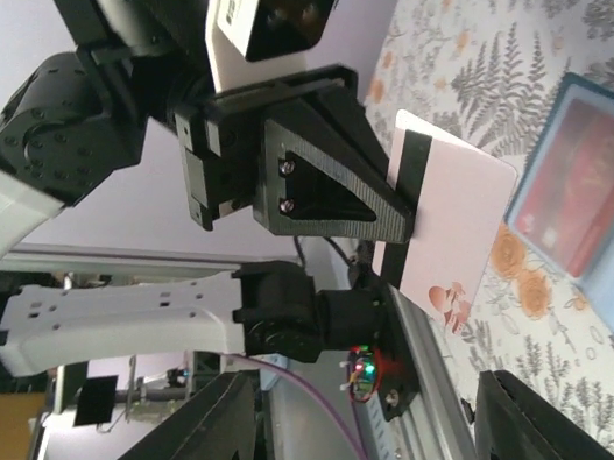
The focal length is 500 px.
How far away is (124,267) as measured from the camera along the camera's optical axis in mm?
831

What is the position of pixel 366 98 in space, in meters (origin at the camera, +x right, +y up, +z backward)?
(0.078, 0.170, -0.638)

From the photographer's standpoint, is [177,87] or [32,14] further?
[32,14]

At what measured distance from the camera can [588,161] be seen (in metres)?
0.250

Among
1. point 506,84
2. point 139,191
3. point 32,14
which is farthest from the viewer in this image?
point 139,191

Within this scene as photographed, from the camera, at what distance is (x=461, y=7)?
0.420 meters

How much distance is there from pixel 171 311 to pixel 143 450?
1.321ft

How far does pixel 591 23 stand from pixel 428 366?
295 mm

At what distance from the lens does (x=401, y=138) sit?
19.6 cm

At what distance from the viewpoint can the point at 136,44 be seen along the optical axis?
0.272m

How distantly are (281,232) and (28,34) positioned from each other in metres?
0.498

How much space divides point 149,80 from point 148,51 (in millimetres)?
25

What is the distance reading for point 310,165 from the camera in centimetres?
23.6

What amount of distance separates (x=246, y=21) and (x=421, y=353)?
33.6 centimetres

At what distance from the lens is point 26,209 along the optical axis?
336mm

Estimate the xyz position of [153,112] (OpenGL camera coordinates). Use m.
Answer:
(-0.090, 0.070, -0.308)

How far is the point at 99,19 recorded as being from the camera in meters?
0.266

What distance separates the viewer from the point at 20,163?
0.311m

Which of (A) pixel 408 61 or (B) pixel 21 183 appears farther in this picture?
(A) pixel 408 61

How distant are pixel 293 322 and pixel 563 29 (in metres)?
0.318

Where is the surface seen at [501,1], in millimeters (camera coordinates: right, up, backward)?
(148, 174, -362)

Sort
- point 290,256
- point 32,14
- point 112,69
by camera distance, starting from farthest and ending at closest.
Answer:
point 290,256
point 32,14
point 112,69

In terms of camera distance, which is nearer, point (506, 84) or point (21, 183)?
point (21, 183)
